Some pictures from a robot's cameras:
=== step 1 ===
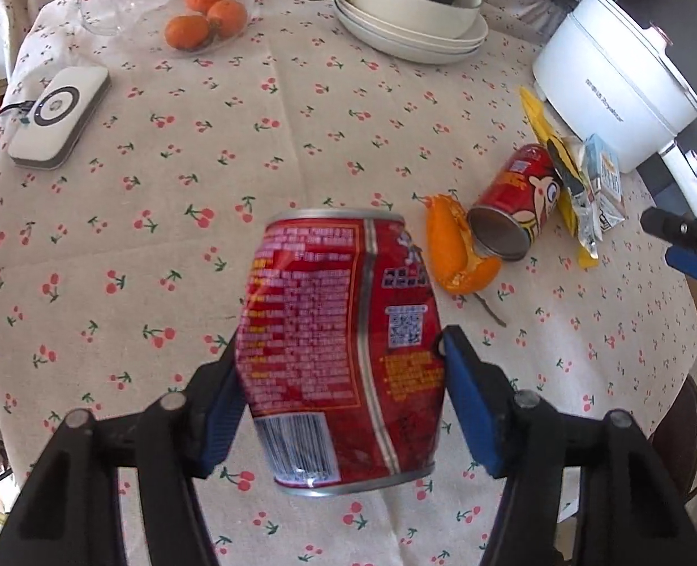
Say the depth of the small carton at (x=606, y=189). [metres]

0.267 metres

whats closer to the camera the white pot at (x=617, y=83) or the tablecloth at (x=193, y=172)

The tablecloth

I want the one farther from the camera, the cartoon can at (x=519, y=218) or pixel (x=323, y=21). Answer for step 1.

Pixel (x=323, y=21)

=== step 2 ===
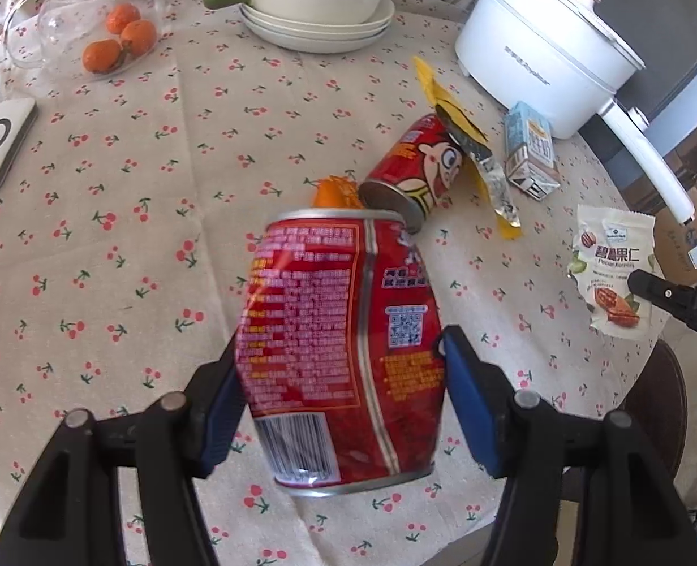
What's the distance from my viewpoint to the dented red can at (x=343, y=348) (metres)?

0.092 metres

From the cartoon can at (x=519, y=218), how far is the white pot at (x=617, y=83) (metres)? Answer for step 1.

0.266 metres

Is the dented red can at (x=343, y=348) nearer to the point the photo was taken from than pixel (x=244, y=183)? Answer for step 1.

Yes

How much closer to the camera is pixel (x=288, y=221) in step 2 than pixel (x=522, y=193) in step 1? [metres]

0.114 metres

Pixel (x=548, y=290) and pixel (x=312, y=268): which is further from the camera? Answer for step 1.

Pixel (x=548, y=290)

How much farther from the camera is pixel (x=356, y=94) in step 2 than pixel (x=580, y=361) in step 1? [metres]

0.064 metres

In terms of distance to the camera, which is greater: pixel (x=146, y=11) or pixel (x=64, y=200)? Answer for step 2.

Pixel (x=146, y=11)

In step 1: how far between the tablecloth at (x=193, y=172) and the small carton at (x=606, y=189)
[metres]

0.364 metres

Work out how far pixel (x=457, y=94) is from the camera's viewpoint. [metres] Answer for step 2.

0.343 metres

